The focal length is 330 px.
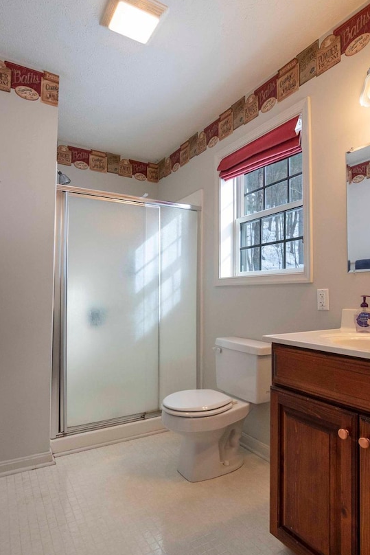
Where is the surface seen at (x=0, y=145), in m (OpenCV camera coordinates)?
(-1.10, -0.79, 1.99)

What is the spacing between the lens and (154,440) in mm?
2377

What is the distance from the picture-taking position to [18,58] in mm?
2010

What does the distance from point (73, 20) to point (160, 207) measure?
1.27m

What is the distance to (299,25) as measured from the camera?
1732 mm

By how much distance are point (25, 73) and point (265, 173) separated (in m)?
1.68

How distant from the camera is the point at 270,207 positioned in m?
2.32

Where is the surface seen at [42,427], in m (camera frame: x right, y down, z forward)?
(-0.88, 0.92, 2.05)

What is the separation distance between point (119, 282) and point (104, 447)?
3.73ft

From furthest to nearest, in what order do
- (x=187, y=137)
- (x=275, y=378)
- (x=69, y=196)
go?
(x=187, y=137)
(x=69, y=196)
(x=275, y=378)

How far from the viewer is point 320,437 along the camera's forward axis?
3.65 feet

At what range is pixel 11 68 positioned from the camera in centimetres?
204

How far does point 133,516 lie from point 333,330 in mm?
1280

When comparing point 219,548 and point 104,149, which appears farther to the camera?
point 104,149

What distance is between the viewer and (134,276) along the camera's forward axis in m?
2.55

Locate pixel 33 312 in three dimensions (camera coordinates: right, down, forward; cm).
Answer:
(-93, 21, 206)

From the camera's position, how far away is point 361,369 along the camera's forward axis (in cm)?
101

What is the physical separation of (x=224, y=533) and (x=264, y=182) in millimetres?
2058

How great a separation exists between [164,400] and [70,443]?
2.58ft

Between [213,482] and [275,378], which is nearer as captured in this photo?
[275,378]

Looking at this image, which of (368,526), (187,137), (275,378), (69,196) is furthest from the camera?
(187,137)

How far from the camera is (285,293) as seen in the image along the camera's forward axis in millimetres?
1991
